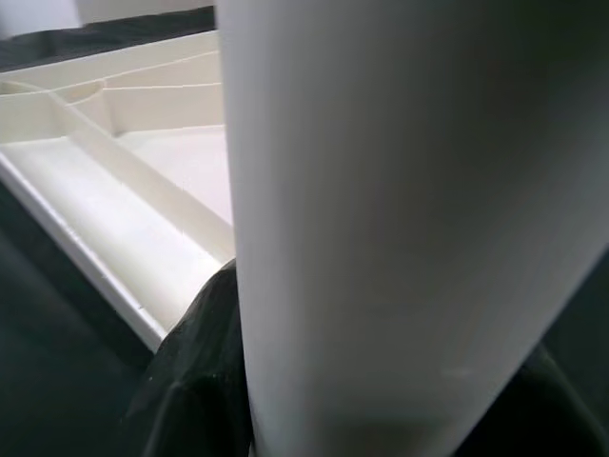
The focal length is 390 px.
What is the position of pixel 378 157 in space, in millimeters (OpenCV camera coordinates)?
(9, -8, 46)

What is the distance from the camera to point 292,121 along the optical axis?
0.048 meters

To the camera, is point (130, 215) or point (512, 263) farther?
point (130, 215)

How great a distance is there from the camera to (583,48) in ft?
0.125

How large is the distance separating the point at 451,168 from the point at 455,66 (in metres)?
0.012

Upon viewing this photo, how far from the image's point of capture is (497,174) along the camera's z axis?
4.6 centimetres

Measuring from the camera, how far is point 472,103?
41 mm

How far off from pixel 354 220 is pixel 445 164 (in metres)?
0.013

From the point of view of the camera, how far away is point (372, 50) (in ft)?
0.133

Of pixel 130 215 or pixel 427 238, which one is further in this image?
pixel 130 215

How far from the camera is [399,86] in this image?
4.2cm

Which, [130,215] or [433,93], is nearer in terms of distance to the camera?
[433,93]

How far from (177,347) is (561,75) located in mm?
61

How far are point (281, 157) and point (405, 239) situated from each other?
0.065ft

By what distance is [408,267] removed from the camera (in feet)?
0.173

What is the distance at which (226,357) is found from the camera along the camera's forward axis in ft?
0.189

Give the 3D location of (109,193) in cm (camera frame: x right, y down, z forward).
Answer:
(-10.1, -1.6, 19.9)

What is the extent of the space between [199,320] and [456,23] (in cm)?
5.4

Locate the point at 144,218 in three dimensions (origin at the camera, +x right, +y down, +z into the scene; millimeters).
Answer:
(-76, -3, 182)

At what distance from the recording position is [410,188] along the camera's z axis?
1.86 inches
